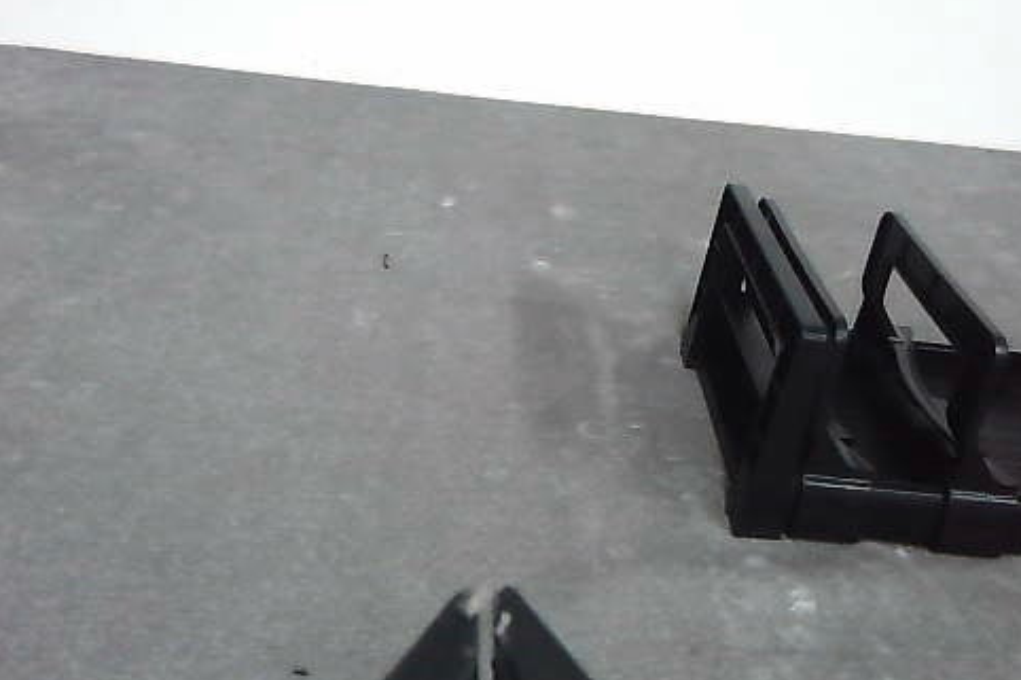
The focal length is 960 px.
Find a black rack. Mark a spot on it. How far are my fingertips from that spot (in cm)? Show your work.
Where the fingertips would meet: at (494, 621), depth ≈ 12.3 cm
Black rack: at (975, 448), depth ≈ 31.8 cm
Forward = object depth − fingertip depth = 31.8 − 12.3 = 19.5 cm
Right of the fingertips ≈ 16.0 cm
Down from the fingertips ≈ -1.1 cm
Distance = √(forward² + right² + down²) = √(19.5² + 16.0² + (-1.1)²) = 25.2 cm
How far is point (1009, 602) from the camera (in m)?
0.308
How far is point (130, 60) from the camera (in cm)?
69.0
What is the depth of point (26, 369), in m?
0.358
